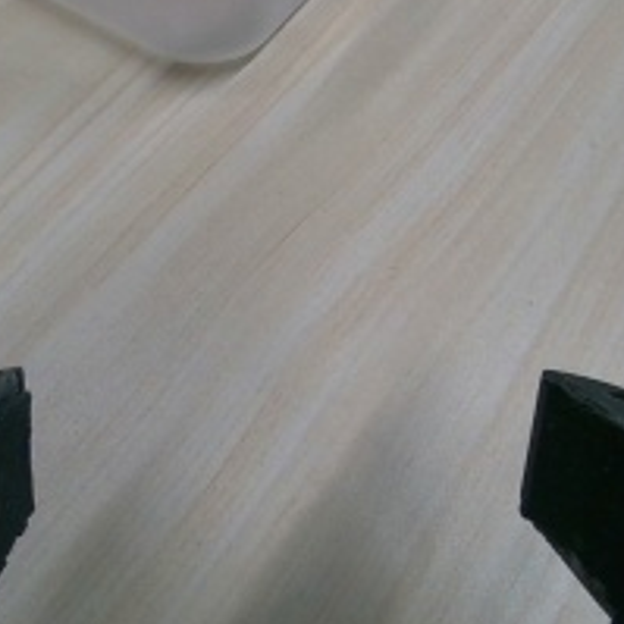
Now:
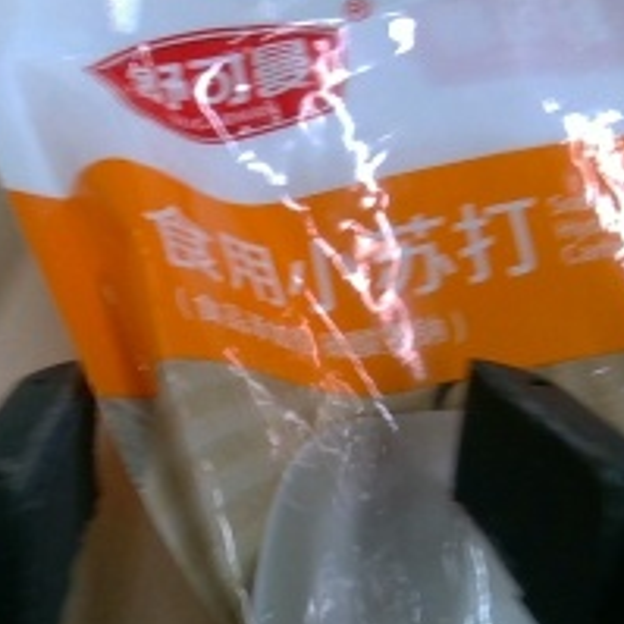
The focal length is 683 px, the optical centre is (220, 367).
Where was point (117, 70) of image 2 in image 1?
out of view
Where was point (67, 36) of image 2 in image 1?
out of view
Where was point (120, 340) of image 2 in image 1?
out of view
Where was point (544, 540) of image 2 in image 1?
on the gripper
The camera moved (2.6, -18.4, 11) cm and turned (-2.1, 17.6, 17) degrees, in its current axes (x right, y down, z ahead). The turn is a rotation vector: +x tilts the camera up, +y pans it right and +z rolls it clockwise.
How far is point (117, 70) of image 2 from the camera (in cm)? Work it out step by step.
Match in image 1: out of view, so can't triangulate
Depth ≈ 10.2 cm
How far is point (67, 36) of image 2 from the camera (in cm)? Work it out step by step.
Match in image 1: out of view, so can't triangulate
Depth ≈ 10.3 cm
